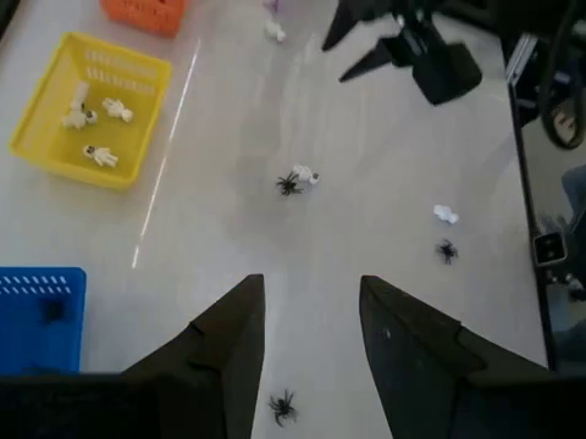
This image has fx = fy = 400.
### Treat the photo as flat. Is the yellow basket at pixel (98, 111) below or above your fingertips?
Above

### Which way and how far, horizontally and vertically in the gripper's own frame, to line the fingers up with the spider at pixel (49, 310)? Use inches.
Left 9 inches, then down 6 inches

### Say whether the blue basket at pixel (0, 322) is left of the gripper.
Yep

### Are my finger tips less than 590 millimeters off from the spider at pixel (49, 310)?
Yep

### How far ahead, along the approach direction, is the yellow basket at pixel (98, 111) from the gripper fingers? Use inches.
14 inches

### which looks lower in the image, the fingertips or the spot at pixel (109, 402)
The spot at pixel (109, 402)

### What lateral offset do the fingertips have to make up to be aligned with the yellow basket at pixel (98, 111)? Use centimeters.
Left 21 centimeters

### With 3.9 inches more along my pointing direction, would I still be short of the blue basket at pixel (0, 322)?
Yep

